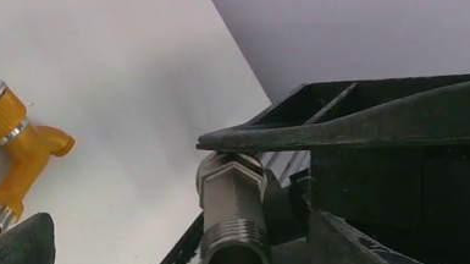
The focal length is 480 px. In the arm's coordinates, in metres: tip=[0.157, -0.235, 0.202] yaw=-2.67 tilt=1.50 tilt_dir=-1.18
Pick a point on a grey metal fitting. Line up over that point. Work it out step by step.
Grey metal fitting: at (231, 177)
Where the gripper would land: (180, 225)
Error right in the picture ~ 0.008 m
Error up in the picture ~ 0.015 m
Picture right, in the arm's axes = (cos(yaw), sin(yaw)) = (cos(-2.67), sin(-2.67)) = (-0.891, -0.454)
Picture up, in the arm's axes = (-sin(yaw), cos(yaw)) = (0.454, -0.891)
Move = error right * picture right + error up * picture up = 0.008 * (-0.891, -0.454) + 0.015 * (0.454, -0.891) = (0.000, -0.017) m
Target = tip + move = (0.157, -0.235) + (0.000, -0.017) = (0.157, -0.252) m
Distance to move = sqrt(0.000**2 + (-0.017)**2) = 0.017 m
Already lined up (within 0.02 m)? 0.017 < 0.02, so yes
